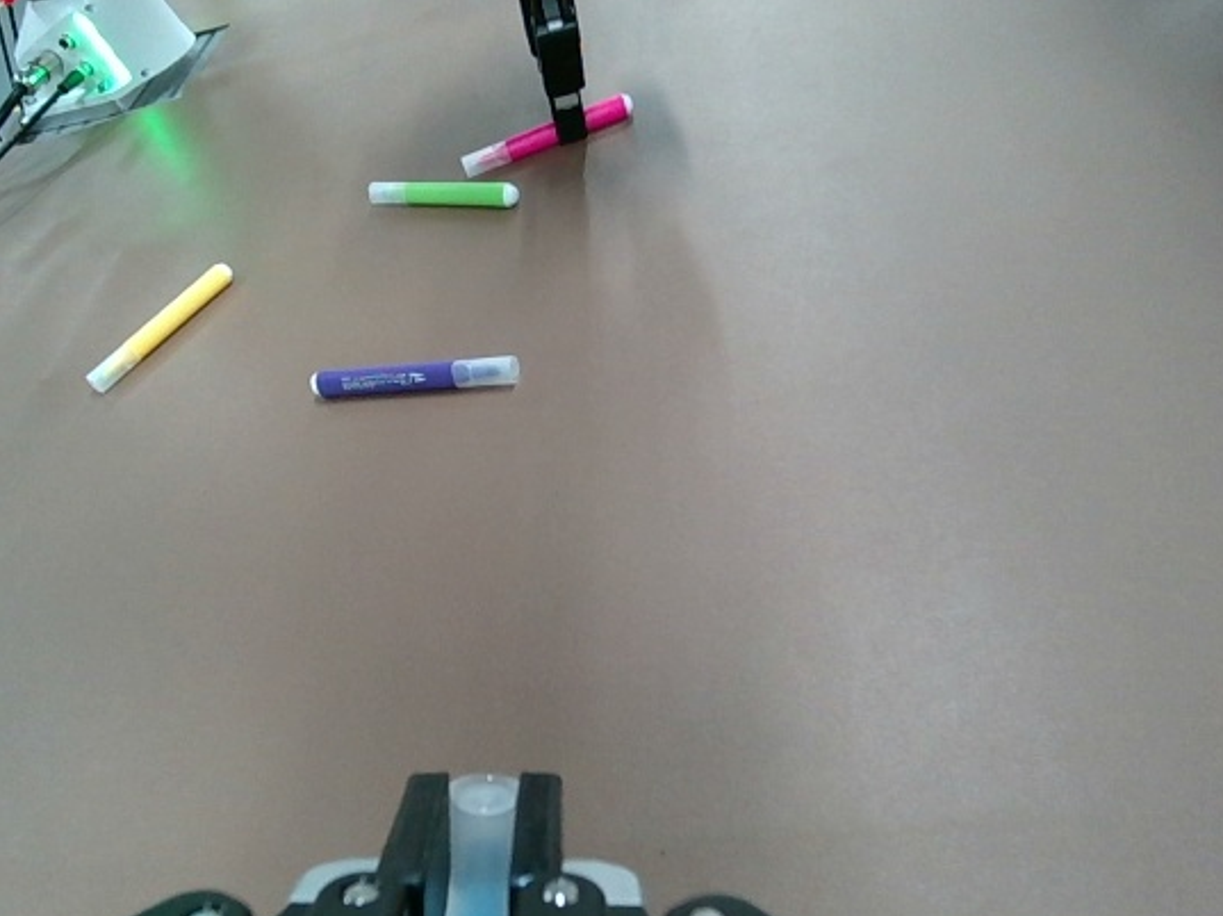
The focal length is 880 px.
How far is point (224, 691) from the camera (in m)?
0.407
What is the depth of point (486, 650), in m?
0.378
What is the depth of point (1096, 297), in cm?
40.2
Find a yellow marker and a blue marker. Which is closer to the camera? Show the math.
Yellow marker: pixel (135, 349), depth: about 62.1 cm
Blue marker: pixel (483, 370), depth: about 48.8 cm
Depths: 48.8 < 62.1
Closer to the camera: blue marker
